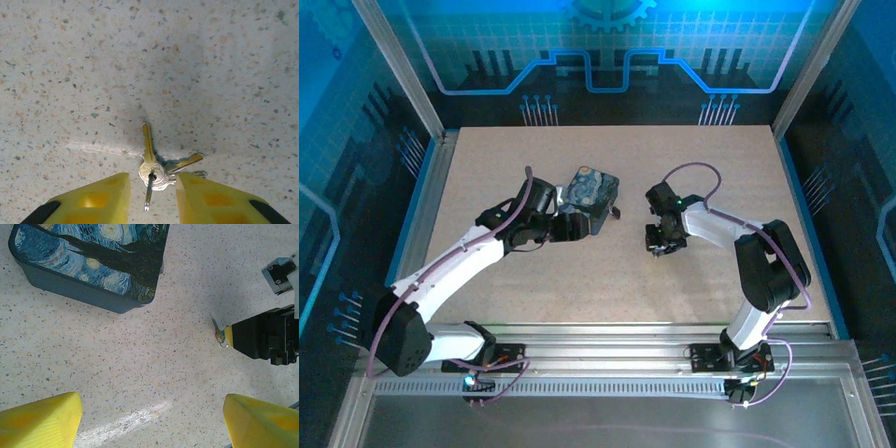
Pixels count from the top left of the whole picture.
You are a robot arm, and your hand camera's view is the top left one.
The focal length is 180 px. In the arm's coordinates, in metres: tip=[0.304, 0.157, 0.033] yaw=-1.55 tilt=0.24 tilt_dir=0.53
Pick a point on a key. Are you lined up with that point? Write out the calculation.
Key: pixel (148, 144)
Going straight down, the gripper lands at: (157, 159)
Offset right in the picture: about -0.005 m
Offset up in the picture: about 0.010 m
Picture right, in the arm's axes = (cos(yaw), sin(yaw)) = (cos(-1.55), sin(-1.55)) = (0.021, -1.000)
Picture up, in the arm's axes = (-sin(yaw), cos(yaw)) = (1.000, 0.021)
Move = offset right * picture right + offset up * picture up = -0.005 * (0.021, -1.000) + 0.010 * (1.000, 0.021) = (0.010, 0.005) m
New position = tip + move = (0.304, 0.157) + (0.010, 0.005) = (0.314, 0.162) m
Distance to move = sqrt(0.010^2 + 0.005^2) = 0.011 m
Lined up (within 0.02 m)? 0.011 < 0.02, so yes
